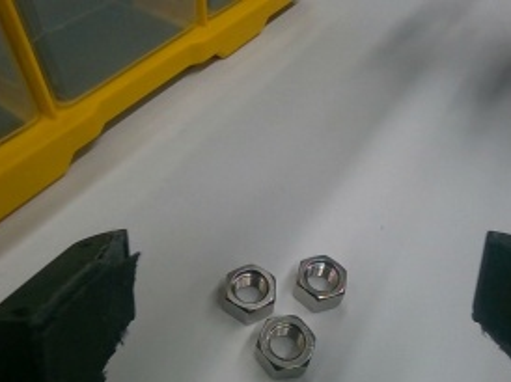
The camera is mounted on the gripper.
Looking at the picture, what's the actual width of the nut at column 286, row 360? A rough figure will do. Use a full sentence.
The span of the nut at column 286, row 360 from edge to edge is 2 centimetres.
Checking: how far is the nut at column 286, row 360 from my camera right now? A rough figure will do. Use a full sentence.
Measured from the camera, the nut at column 286, row 360 is 15 centimetres away.
